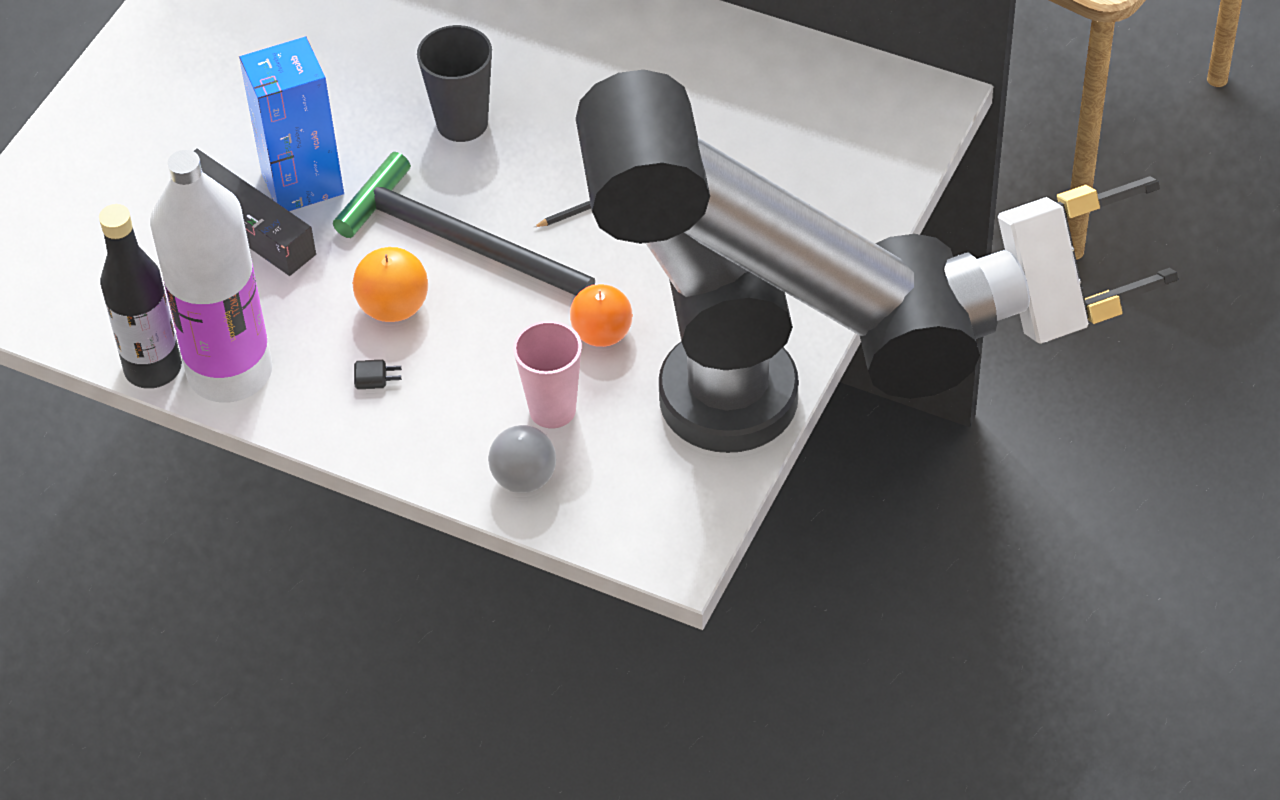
* **the hammer at x=448, y=227 camera distance (m):** 3.1
* **viewer distance to the spot at pixel x=280, y=181 (m):** 3.1
* **est. distance the ball at x=522, y=459 to the spot at pixel x=1242, y=512 (m):** 1.1
* **the spot at pixel x=1242, y=512 z-depth (m):** 3.6
* **distance from camera to the cup at x=457, y=80 (m):** 3.1
* **depth of the spot at pixel x=600, y=326 (m):** 3.0
* **depth order the spot at pixel x=126, y=400 vs the spot at pixel x=1204, y=295 - farther:** spot at pixel x=1204, y=295
